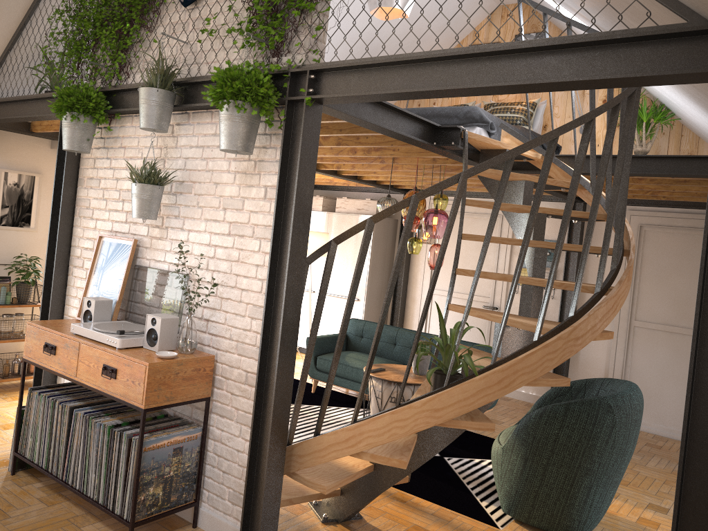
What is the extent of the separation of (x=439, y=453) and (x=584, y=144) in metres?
3.00

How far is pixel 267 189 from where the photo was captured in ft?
10.8

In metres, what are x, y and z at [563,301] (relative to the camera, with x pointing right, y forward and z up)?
(2.36, 6.91, -0.70)

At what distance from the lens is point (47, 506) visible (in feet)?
11.3

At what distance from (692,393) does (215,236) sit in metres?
2.47

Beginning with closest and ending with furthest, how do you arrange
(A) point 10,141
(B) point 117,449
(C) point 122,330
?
(B) point 117,449
(C) point 122,330
(A) point 10,141

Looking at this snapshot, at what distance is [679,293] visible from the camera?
628 centimetres

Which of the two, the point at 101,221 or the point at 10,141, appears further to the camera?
the point at 10,141

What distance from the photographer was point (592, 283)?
681 cm

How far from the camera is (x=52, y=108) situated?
13.3 feet

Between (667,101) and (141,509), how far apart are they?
523cm

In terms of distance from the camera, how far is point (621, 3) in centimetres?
292

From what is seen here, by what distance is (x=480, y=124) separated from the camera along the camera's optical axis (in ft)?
17.5

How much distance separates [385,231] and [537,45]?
586 cm

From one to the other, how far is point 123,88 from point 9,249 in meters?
2.96

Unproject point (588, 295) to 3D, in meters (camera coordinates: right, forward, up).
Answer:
(2.61, 6.83, -0.63)

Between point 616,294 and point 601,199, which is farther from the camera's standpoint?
point 601,199

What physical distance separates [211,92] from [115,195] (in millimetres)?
1406

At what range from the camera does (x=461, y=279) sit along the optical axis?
7752mm

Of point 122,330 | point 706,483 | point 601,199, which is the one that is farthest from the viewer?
point 601,199

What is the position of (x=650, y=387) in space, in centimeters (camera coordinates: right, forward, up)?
(310, 639, -155)

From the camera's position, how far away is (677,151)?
250 inches

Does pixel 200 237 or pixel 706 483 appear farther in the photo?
pixel 200 237
